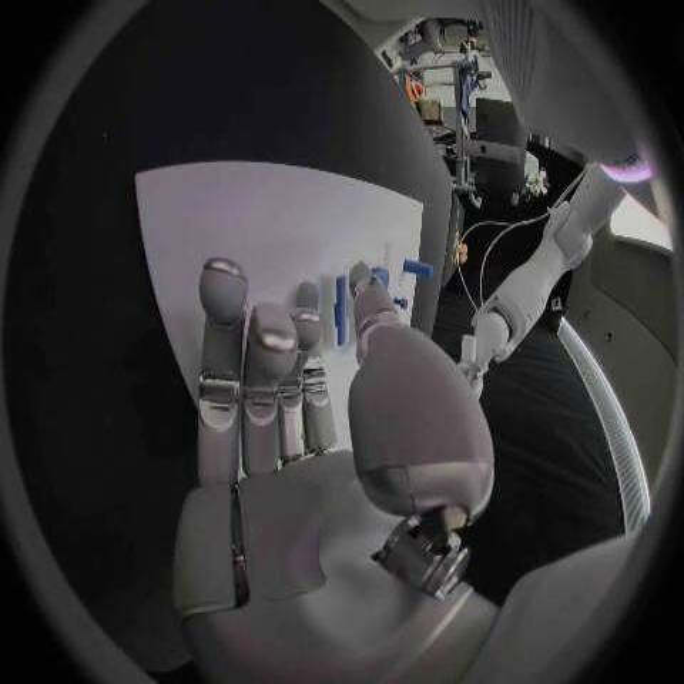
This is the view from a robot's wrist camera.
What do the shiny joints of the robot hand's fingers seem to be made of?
Polished metal
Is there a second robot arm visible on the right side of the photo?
Yes, there is.
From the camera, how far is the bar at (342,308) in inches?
6.5
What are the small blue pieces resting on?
The small blue pieces are on a pale, flat board.
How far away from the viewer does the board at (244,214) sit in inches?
3.6
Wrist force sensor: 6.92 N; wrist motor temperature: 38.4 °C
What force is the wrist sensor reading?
The wrist force sensor reads 6.92 N.
